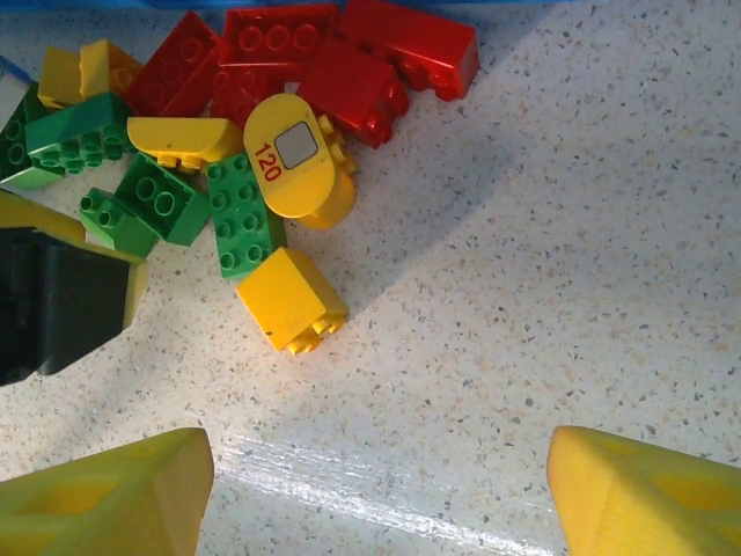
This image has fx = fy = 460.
Trimming one side off the image so that the yellow brick located at (109, 68) stays in, which side goes, the left or right?
right
With left and right reversed by mistake, which of the red lego located at (433, 51) or the yellow block located at (286, 294) would be picked as 'the one on the right'?
the yellow block
If one arm comes in from the left edge of the photo and another from the right, which arm is farther from the yellow brick located at (109, 68), right or left?
right
Ranking the objects by how close they appear to the image's bottom edge, closest first, does the yellow block located at (286, 294) rank above the yellow brick located at (109, 68)?
yes
If the red lego located at (433, 51) had been mistakenly moved to exactly where the yellow block located at (286, 294) is, which way would it need to go back in the image, left or right?
right
